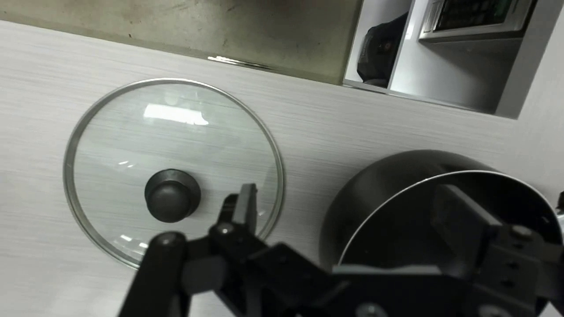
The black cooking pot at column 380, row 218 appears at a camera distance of 39.9 centimeters.
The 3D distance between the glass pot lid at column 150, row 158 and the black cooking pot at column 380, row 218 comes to 28.5 centimeters.
